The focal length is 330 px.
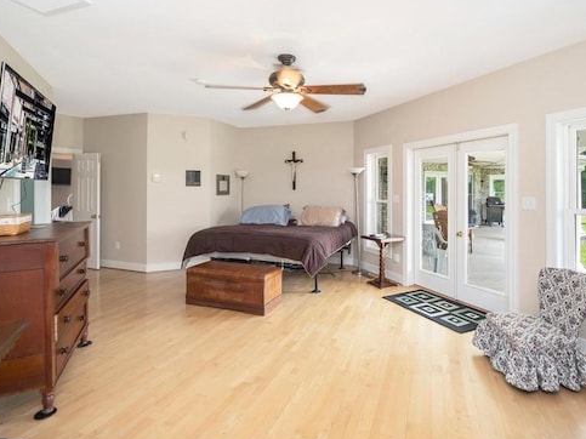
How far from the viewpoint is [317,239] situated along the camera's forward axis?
4.20 m

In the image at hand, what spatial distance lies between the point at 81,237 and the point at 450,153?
12.8ft

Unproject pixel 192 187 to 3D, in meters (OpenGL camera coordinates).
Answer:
(-1.70, 0.56, -5.67)

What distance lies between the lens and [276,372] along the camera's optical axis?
8.15 feet

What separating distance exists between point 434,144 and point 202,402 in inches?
144

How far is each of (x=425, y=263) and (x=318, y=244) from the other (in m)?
1.59

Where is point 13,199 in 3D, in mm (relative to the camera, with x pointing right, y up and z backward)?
(-2445, 183, -3020)

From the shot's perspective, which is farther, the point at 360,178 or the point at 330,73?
the point at 360,178

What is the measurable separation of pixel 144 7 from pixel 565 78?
336 cm

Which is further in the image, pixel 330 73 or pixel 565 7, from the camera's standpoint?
pixel 330 73

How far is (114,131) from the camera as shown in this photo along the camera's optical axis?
18.2 feet

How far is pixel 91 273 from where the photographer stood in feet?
17.8

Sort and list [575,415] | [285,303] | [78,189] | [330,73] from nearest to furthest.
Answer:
[575,415] < [330,73] < [285,303] < [78,189]

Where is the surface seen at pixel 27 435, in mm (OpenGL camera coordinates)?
(-1442, -1178, -1918)

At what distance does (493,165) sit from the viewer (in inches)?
134

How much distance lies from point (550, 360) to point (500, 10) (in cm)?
243

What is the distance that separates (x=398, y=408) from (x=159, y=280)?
156 inches

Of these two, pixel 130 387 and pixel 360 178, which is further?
pixel 360 178

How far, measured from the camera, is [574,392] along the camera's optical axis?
215 cm

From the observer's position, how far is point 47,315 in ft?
6.50

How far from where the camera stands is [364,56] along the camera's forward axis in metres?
2.92

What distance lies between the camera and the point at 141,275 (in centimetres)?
528

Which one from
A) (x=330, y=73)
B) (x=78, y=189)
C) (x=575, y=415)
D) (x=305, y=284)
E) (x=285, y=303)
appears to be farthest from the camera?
(x=78, y=189)
